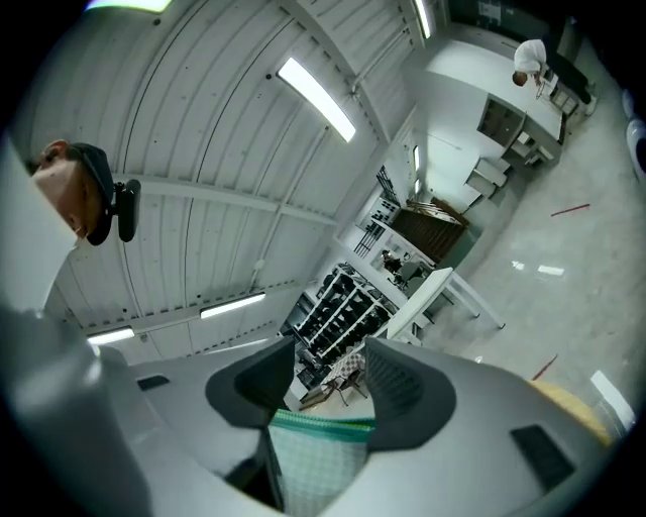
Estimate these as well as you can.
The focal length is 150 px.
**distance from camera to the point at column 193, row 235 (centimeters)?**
146.6 centimeters

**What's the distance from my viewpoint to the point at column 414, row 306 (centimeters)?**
126.4 centimeters

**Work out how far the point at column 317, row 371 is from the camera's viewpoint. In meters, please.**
4.866 meters

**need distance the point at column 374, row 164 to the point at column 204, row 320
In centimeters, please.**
465.2 centimeters

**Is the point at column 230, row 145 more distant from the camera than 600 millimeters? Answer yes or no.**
yes

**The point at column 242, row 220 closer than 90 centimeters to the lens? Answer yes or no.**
no

